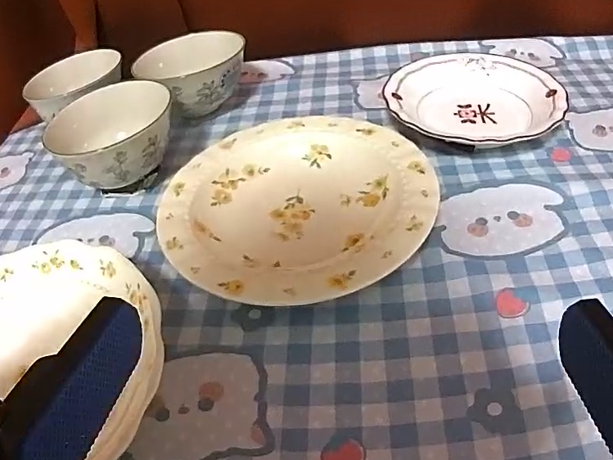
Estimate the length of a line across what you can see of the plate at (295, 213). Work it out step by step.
True span ≈ 19.8 cm
Opposite edges: (157, 234), (438, 188)
Span in the image = √((438 - 157)² + (234 - 188)²) = 285 px
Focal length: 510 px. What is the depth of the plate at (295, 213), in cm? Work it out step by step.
Distance = focal length × true span / span in the image = 510 × 19.8 / 285 = 35.4 cm
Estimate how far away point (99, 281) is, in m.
0.310
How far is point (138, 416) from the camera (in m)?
0.221
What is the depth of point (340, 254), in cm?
33.2
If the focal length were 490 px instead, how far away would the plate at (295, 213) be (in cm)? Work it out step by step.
Distance = focal length × true span / span in the image = 490 × 19.8 / 285 = 34.0 cm
